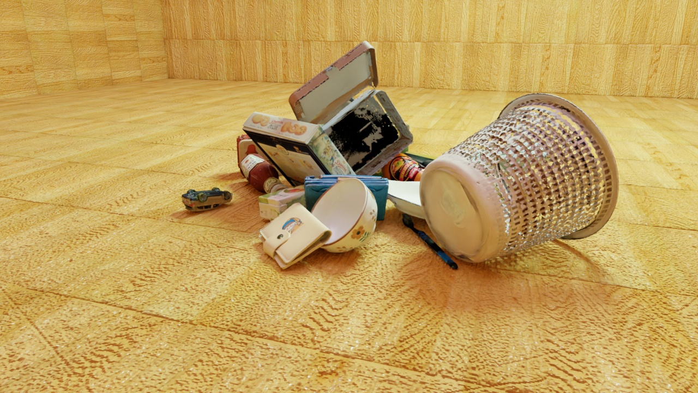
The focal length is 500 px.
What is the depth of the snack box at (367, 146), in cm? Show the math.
Opposite edges: (348, 163), (404, 123)
Actual span ≈ 15.0 cm
Span in the image = √((404 - 348)² + (163 - 123)²) = 69 px
Depth = focal length × actual span / span in the image = 500 × 15.0 / 69 = 108.7 cm
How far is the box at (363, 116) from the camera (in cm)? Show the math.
Opposite edges: (322, 70), (389, 162)
Actual span ≈ 21.8 cm
Span in the image = √((389 - 322)² + (162 - 70)²) = 114 px
Depth = focal length × actual span / span in the image = 500 × 21.8 / 114 = 95.6 cm
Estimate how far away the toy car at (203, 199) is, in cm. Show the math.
Opposite edges: (182, 201), (232, 197)
Actual span ≈ 9.0 cm
Span in the image = √((232 - 182)² + (201 - 197)²) = 50 px
Depth = focal length × actual span / span in the image = 500 × 9.0 / 50 = 90.0 cm
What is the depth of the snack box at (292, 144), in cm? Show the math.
Opposite edges: (243, 124), (354, 173)
Actual span ≈ 22.0 cm
Span in the image = √((354 - 243)² + (173 - 124)²) = 121 px
Depth = focal length × actual span / span in the image = 500 × 22.0 / 121 = 90.9 cm
